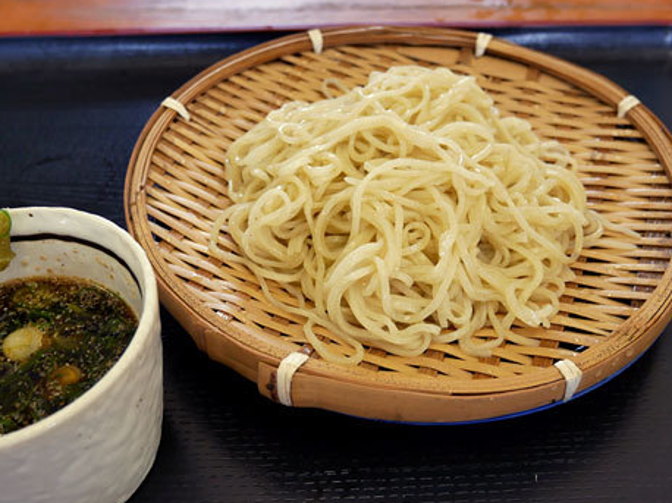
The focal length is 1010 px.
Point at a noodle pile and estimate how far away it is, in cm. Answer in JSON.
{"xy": [407, 216], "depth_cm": 37.3}
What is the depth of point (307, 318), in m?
0.36
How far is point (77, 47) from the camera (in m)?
0.50
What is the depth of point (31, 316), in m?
0.32
